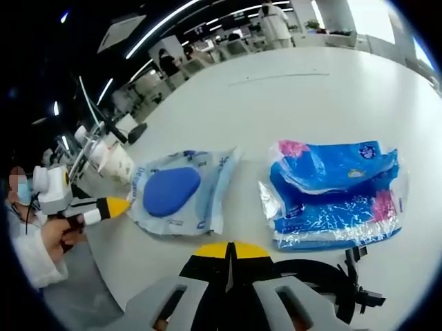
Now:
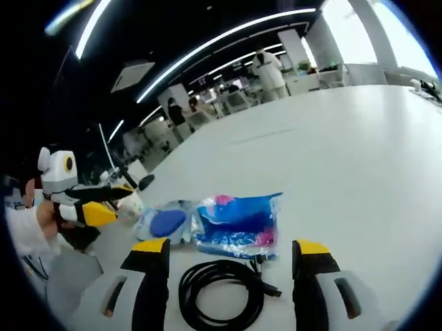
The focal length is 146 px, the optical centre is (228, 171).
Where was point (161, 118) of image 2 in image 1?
[153, 71]
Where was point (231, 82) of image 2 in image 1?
[231, 31]
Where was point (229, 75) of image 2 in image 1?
[229, 25]
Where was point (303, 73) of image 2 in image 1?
[312, 31]
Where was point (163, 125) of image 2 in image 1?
[154, 77]
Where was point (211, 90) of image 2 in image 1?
[207, 40]
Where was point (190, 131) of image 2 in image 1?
[184, 79]
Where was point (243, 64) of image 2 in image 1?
[246, 15]
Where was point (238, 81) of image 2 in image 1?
[239, 30]
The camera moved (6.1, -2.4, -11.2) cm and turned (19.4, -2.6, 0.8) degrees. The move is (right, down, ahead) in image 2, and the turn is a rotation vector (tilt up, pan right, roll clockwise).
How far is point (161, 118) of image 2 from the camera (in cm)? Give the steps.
Same point in image 1: (153, 71)
Lens distortion: too large to triangulate
Depth by eye ≈ 483.7 cm
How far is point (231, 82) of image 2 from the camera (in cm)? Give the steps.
Same point in image 1: (231, 31)
Lens distortion: too large to triangulate
Depth by eye ≈ 289.2 cm
